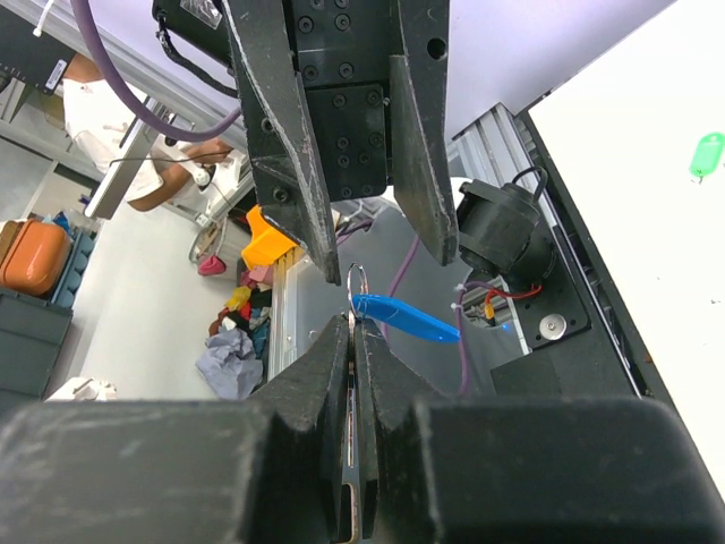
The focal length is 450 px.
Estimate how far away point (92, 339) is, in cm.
209.5
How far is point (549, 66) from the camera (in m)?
0.64
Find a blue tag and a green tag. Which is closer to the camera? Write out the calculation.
Blue tag: pixel (404, 319), depth ≈ 15.6 cm
Green tag: pixel (706, 153), depth ≈ 43.9 cm
Compare the depths: 15.6 < 43.9
Closer: blue tag
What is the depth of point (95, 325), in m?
2.14
